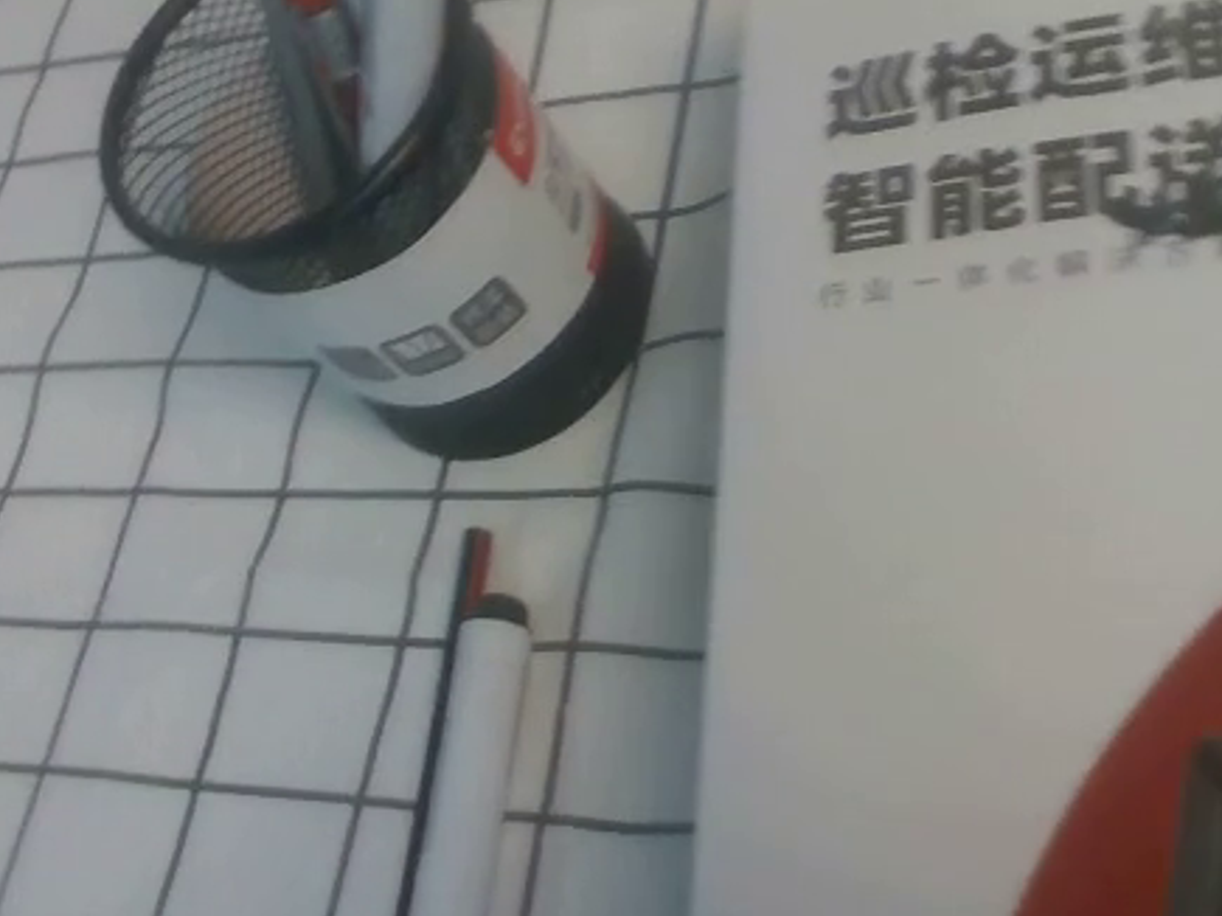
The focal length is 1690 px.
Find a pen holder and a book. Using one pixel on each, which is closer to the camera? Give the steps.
Pen holder: at (467, 285), depth ≈ 36.8 cm
Book: at (1015, 560), depth ≈ 29.2 cm
Comparison: 29.2 < 36.8
Closer: book
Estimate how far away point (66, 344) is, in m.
0.517
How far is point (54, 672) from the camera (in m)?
0.458
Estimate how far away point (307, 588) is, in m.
0.435
